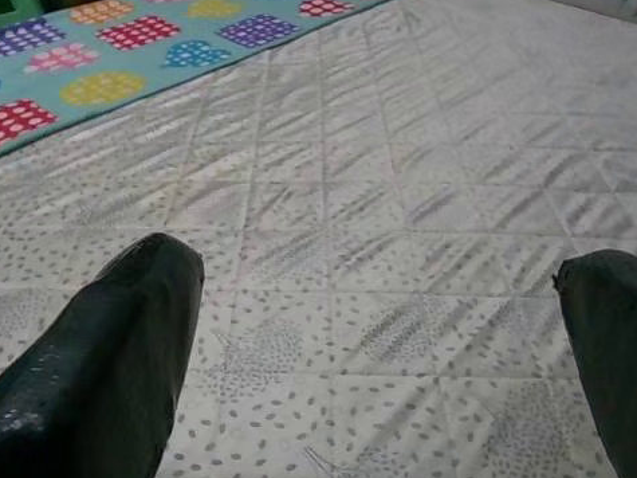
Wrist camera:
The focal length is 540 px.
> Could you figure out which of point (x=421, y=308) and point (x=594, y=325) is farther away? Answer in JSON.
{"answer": "point (x=421, y=308)"}
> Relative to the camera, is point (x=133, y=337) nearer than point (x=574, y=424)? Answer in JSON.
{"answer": true}
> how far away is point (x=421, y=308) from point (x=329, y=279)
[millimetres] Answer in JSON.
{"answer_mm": 104}
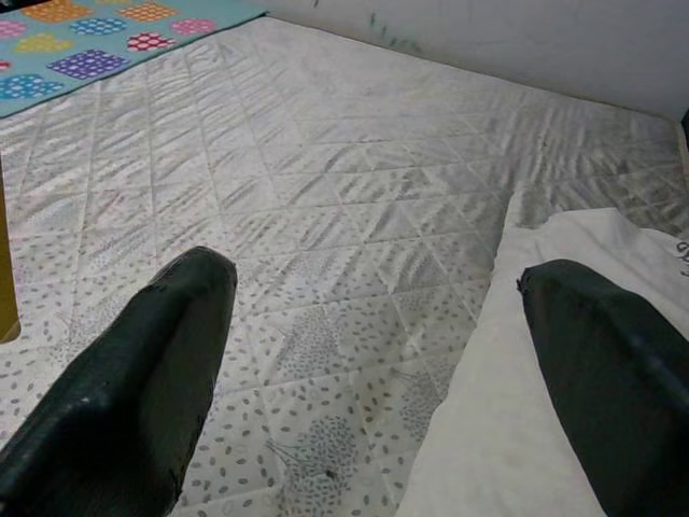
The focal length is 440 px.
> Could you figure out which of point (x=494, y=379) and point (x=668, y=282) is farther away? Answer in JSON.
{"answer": "point (x=668, y=282)"}
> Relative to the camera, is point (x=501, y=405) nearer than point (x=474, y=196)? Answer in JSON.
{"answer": true}
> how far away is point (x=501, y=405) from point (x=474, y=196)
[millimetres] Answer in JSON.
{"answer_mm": 506}
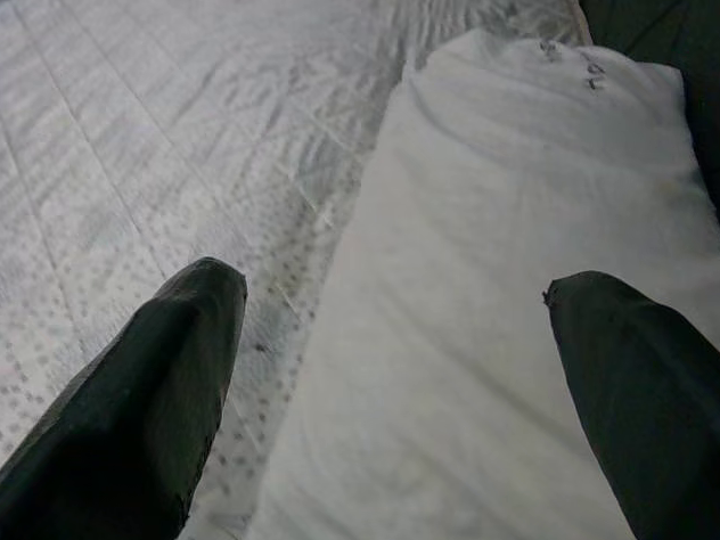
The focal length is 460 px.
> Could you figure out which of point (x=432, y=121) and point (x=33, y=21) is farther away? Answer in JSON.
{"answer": "point (x=33, y=21)"}
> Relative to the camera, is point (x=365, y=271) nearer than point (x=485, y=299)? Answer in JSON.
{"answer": false}
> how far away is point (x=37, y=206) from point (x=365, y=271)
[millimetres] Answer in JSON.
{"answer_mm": 498}
